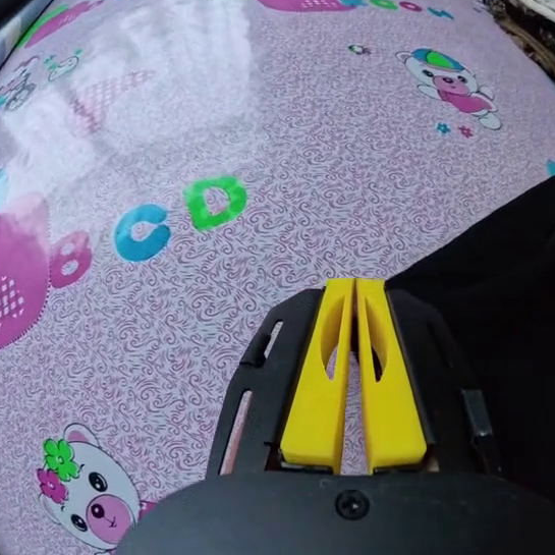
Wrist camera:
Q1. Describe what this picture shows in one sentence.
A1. A black gripper with yellow fingers is held over a pale pink patterned fabric decorated with cartoon bears and colourful letters, with some black material on the right.

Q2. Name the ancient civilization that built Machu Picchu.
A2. The Inca civilization built Machu Picchu.

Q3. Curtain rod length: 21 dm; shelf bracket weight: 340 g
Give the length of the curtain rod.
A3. 21 dm

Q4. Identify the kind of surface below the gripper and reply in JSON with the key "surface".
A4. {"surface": "patterned fabric"}

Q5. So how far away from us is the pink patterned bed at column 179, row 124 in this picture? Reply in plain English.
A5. Estimated at 22.9 cm.

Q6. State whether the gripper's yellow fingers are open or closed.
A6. Nearly closed

